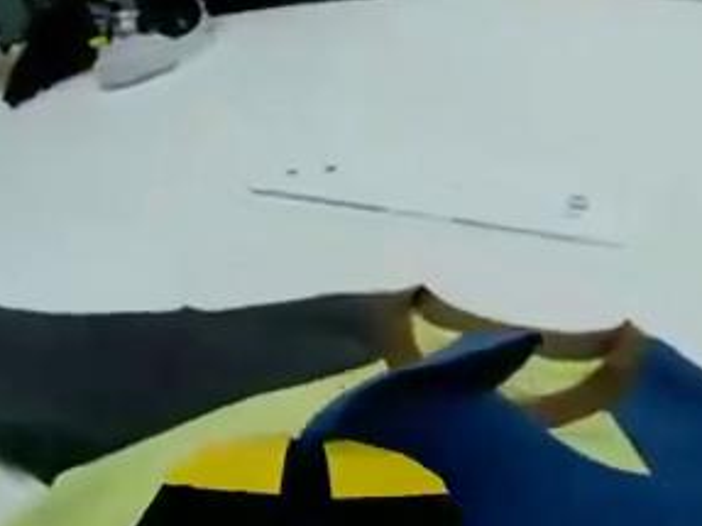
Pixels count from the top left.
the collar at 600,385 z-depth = 21.9 cm.
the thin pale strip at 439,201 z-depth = 36.2 cm.
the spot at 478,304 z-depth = 28.4 cm.
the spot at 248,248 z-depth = 36.8 cm.
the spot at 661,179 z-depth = 32.3 cm.
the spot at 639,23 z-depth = 54.7 cm.
